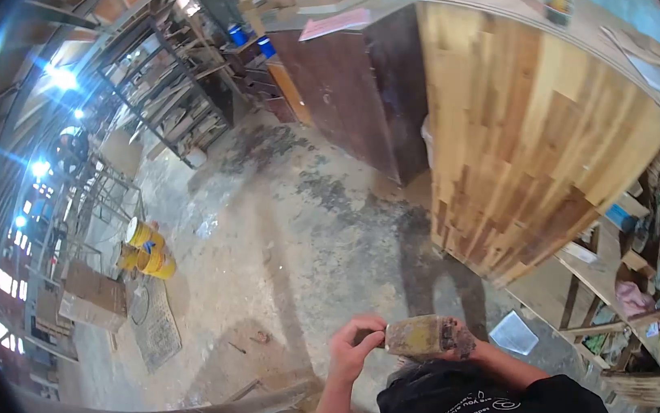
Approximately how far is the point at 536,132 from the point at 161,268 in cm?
312.7

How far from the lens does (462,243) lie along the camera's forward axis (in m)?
1.114

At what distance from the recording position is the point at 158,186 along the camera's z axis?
350.3 cm

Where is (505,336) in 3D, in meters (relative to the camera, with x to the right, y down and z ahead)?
(1.059, 0.803, 1.080)

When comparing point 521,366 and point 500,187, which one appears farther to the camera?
point 500,187

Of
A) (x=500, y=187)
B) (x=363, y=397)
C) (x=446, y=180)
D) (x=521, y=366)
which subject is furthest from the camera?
(x=363, y=397)

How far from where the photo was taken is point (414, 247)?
5.250 ft

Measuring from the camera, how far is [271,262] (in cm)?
195.1

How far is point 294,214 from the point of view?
2.094 meters

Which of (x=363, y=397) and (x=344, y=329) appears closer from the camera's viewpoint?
(x=344, y=329)

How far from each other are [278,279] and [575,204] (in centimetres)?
188.6

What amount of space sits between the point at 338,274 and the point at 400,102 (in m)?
1.188

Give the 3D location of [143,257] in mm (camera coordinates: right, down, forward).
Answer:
(-2123, 576, 2182)

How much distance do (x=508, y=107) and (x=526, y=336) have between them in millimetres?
1395

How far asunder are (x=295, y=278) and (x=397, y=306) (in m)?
0.780

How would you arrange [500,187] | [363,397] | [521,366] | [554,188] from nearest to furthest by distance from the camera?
[521,366] → [554,188] → [500,187] → [363,397]

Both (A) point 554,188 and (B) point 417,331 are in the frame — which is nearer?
(B) point 417,331

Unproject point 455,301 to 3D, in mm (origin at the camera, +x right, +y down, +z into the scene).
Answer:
(774, 594, 1322)

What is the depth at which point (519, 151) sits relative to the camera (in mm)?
443

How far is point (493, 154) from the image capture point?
0.526m

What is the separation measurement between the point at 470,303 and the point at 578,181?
1.198 m

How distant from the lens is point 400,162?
1569 millimetres

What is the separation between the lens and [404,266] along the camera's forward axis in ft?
5.060
